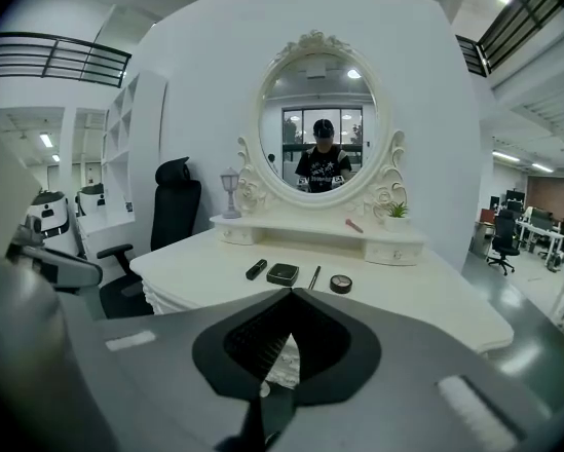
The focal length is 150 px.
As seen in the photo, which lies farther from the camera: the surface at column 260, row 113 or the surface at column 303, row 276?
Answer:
The surface at column 260, row 113
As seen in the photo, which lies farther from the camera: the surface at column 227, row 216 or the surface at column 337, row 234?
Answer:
The surface at column 227, row 216
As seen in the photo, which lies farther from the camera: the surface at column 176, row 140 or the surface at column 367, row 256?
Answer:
The surface at column 176, row 140
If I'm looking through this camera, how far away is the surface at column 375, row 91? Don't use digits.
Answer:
Thirty-six centimetres
